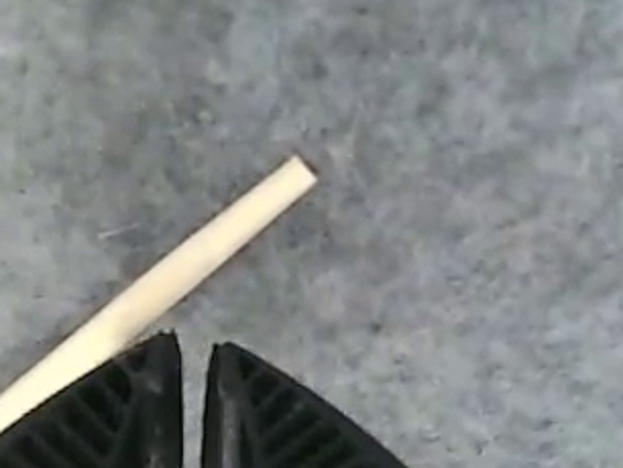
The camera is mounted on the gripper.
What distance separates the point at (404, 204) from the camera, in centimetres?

The distance from the camera to the point at (404, 204) is 12.2 centimetres.

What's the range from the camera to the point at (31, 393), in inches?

The z-distance from the camera to the point at (31, 393) is 5.2 inches.

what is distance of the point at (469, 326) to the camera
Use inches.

From the lens, the point at (469, 326) is about 5.1 inches away.

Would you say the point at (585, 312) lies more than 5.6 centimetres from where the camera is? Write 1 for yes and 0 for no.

1

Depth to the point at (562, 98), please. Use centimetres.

The z-distance from the camera to the point at (562, 98) is 11.7 centimetres.

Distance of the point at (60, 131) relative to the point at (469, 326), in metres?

The Euclidean distance from the point at (469, 326) to the point at (60, 131) measures 0.062 metres.

